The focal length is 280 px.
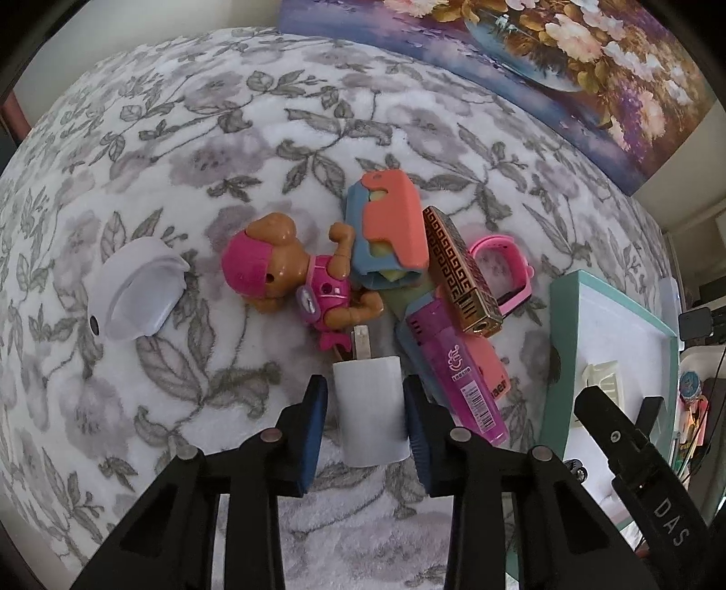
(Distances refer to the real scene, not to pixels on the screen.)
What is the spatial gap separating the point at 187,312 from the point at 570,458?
0.283 m

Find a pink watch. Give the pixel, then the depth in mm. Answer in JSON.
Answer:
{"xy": [499, 268], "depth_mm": 174}

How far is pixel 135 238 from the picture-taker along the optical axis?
0.133 m

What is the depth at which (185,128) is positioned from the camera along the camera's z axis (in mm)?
158

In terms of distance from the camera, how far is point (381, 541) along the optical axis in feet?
0.396

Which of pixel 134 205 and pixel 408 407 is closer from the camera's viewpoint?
pixel 408 407

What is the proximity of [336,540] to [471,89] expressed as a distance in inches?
17.15

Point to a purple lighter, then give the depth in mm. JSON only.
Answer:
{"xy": [458, 377], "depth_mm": 120}

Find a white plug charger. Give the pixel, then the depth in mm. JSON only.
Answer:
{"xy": [370, 409], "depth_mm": 100}

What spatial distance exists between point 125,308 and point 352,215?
0.143m

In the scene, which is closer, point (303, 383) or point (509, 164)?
point (303, 383)

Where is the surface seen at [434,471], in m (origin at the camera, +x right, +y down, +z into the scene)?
(0.020, 0.043, 0.065)

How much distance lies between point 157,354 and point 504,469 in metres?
0.167

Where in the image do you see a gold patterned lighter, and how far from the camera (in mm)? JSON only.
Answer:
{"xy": [458, 272], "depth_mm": 130}

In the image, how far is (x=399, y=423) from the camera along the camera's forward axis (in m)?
0.101

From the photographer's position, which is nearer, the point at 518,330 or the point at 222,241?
the point at 222,241

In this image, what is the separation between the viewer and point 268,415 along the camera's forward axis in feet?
0.422

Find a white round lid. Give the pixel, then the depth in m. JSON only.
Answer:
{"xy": [132, 295], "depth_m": 0.121}

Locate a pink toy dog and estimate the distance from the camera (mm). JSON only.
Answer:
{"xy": [282, 282], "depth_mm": 118}

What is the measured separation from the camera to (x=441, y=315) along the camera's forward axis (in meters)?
0.126

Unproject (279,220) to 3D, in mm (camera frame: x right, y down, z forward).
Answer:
(-36, -40, 114)

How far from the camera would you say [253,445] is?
2.73 inches

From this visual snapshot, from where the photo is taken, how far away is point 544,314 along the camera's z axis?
6.84 inches
